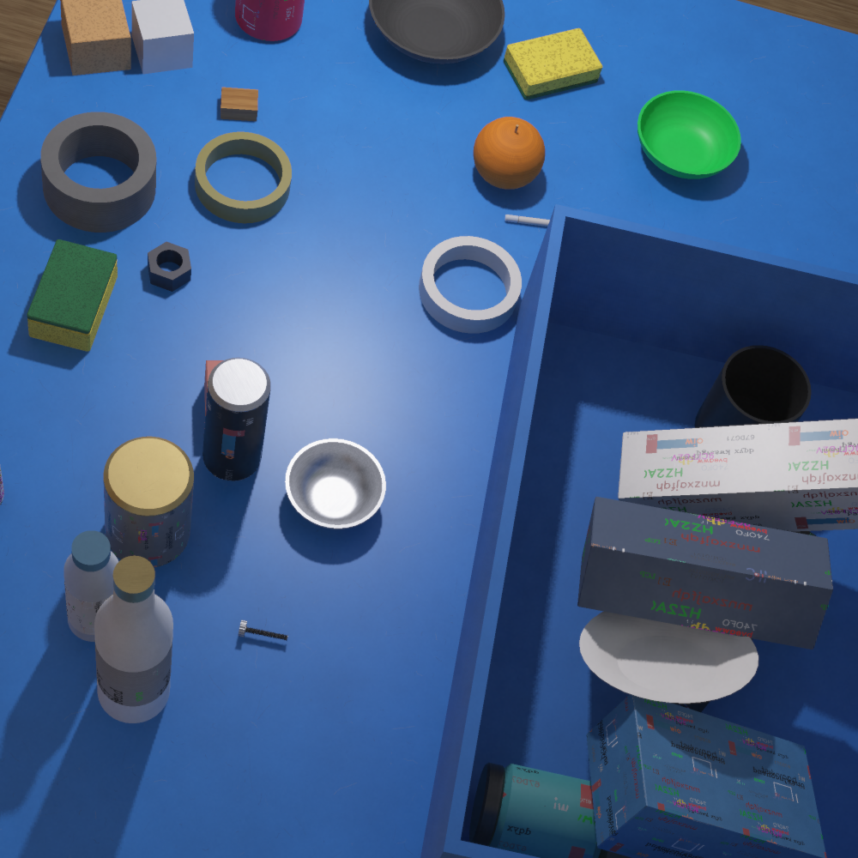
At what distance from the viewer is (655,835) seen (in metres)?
1.33

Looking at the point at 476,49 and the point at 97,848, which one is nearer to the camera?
the point at 97,848

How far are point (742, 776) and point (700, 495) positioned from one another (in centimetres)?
24.8

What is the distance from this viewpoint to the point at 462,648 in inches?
58.02

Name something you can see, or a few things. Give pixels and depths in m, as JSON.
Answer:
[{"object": "bowl", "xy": [439, 27], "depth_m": 1.867}, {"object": "box", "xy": [705, 573], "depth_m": 1.403}]

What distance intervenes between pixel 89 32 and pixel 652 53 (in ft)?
1.98

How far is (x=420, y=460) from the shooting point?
160.7cm

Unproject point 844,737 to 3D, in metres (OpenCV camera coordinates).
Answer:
(0.365, 0.271, 1.530)

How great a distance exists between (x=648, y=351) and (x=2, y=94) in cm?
143.5

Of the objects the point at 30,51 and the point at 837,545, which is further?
the point at 30,51

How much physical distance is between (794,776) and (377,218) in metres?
0.69

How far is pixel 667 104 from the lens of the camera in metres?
1.84

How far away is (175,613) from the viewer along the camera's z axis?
149.8 centimetres

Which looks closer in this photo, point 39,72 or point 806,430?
point 806,430

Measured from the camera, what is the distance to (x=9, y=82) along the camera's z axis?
9.024 feet

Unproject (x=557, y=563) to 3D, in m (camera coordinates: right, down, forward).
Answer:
(0.116, 0.121, 1.573)

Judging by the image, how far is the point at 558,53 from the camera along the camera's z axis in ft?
6.04

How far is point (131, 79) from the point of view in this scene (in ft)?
5.83
